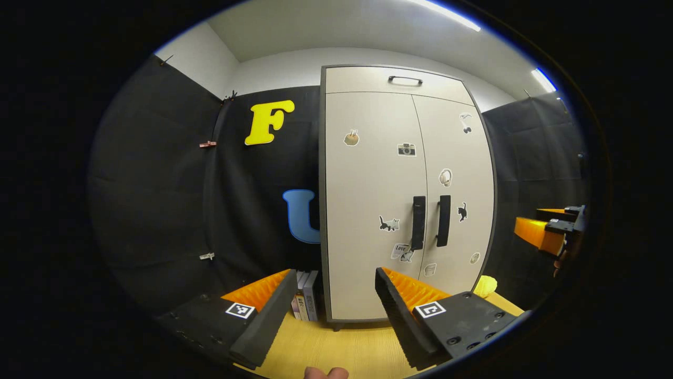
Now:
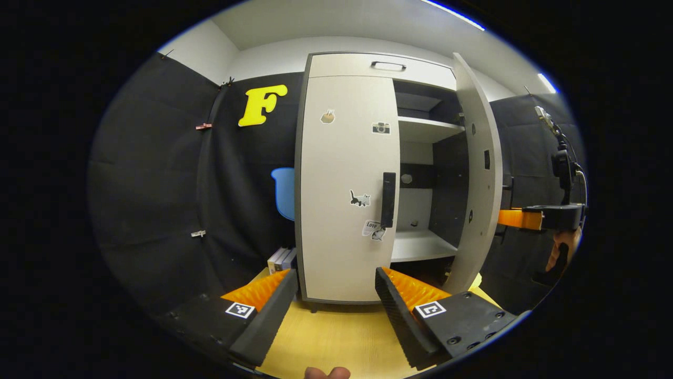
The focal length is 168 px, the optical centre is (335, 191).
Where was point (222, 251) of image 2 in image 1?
[232, 274]
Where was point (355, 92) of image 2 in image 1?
[376, 111]
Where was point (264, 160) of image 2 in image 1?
[275, 182]
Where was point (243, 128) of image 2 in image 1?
[250, 146]
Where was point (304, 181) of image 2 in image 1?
[330, 205]
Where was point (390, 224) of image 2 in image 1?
[420, 246]
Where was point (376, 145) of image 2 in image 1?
[402, 167]
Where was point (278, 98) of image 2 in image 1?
[286, 114]
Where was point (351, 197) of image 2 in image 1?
[380, 223]
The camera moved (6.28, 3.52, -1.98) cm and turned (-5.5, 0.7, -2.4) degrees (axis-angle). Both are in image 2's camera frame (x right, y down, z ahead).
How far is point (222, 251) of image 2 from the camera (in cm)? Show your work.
Match in image 1: (232, 274)
Lens distortion: too large to triangulate
Depth by eye ≈ 85.0 cm
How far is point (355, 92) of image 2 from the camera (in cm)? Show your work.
Match in image 1: (376, 111)
Lens distortion: too large to triangulate
Depth by eye ≈ 40.0 cm
